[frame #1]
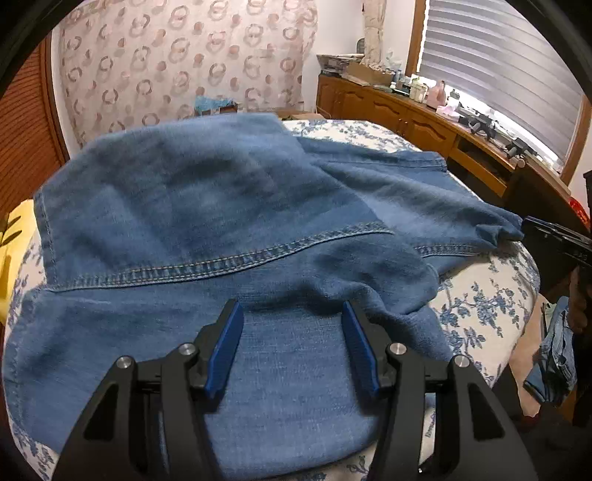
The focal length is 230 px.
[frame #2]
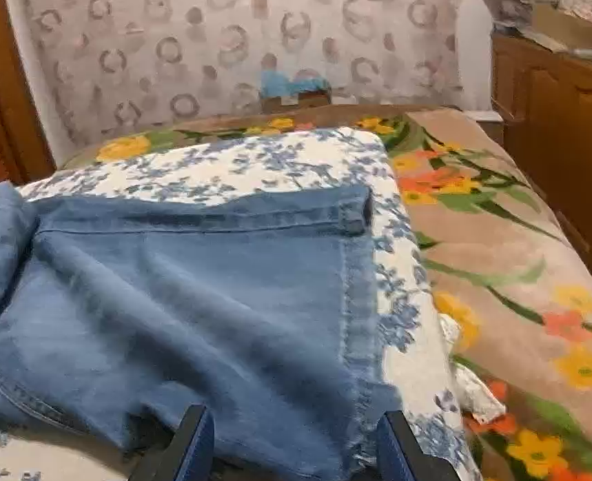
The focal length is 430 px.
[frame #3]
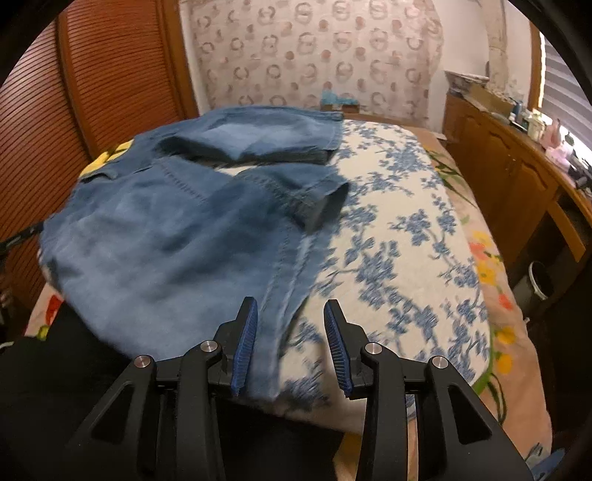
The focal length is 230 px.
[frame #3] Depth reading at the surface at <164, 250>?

16.6cm.

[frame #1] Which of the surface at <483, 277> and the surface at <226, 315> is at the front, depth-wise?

The surface at <226, 315>.

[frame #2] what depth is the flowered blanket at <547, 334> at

50.6cm.

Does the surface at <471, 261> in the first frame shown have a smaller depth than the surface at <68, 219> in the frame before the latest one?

Yes.

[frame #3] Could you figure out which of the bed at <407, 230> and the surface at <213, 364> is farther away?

The bed at <407, 230>.

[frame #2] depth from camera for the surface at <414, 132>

120.9cm.

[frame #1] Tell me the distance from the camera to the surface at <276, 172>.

14.9cm.

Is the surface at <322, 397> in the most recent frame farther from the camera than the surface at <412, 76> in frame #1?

No.

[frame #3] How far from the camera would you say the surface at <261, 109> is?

41.0cm.

